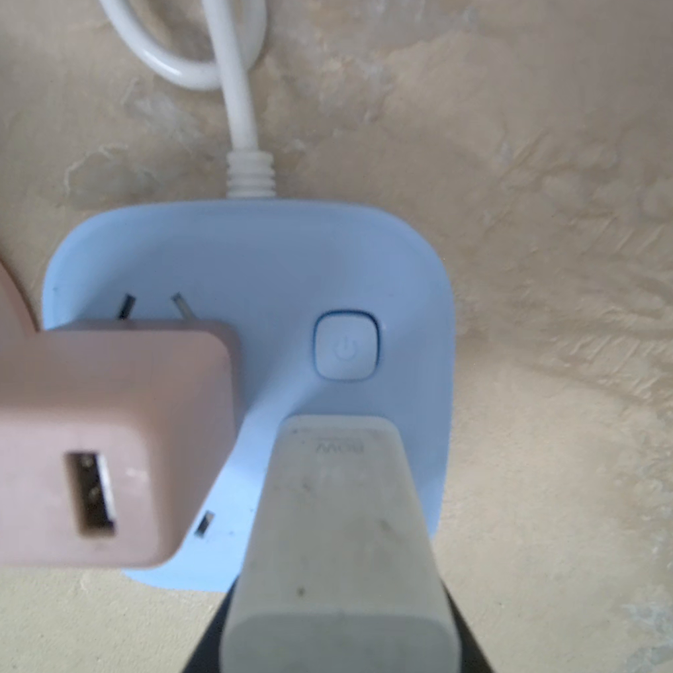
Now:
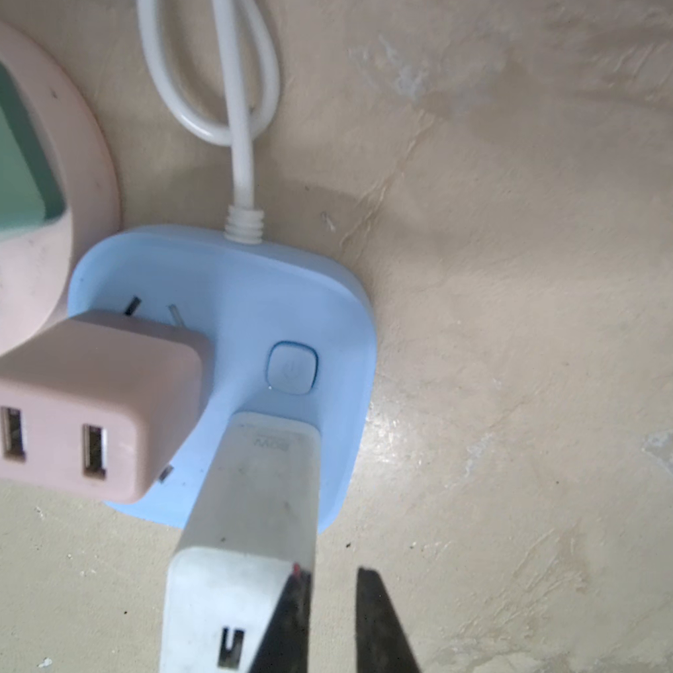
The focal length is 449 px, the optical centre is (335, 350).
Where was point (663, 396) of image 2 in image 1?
[590, 644]
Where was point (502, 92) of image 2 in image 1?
[462, 354]
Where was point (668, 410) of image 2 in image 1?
[593, 657]
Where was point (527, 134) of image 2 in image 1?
[483, 395]
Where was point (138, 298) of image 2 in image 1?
moved
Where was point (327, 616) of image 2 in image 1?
out of view
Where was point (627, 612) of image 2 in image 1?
out of view
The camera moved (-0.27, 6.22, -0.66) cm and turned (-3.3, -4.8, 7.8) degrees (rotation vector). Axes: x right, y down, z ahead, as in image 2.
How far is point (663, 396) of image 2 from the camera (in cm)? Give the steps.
Same point in image 1: (590, 644)
Lens distortion: small, but non-square pixels can throw off triangulation
Depth ≈ 17.0 cm
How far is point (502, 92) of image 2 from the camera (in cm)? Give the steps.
Same point in image 1: (462, 354)
Lens distortion: small, but non-square pixels can throw off triangulation
Depth ≈ 13.9 cm
